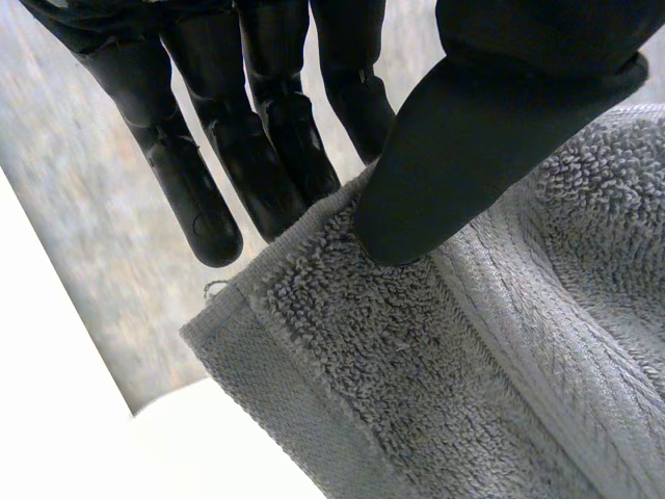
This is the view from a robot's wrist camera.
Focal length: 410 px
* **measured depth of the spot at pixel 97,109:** 614 mm.
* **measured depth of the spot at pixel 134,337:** 692 mm.
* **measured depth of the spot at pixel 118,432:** 635 mm.
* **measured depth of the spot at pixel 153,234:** 664 mm.
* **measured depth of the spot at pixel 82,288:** 656 mm.
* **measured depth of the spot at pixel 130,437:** 631 mm.
